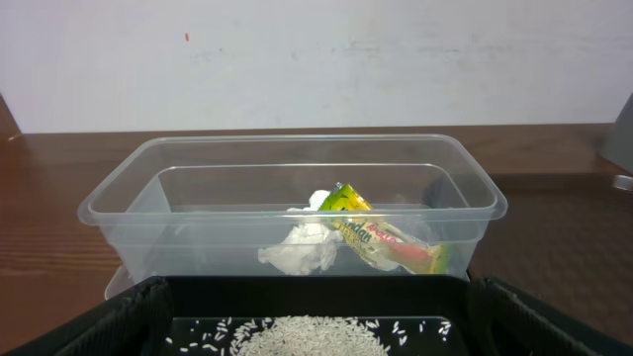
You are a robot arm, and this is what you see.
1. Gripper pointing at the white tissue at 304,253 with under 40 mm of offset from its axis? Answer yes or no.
no
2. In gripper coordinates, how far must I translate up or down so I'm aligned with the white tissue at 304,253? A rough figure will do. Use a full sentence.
In gripper coordinates, the vertical correction needed to align with the white tissue at 304,253 is 9 cm down.
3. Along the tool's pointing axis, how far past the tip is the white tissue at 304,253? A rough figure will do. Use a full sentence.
The approach depth from the fingertips to the white tissue at 304,253 is about 13 cm.
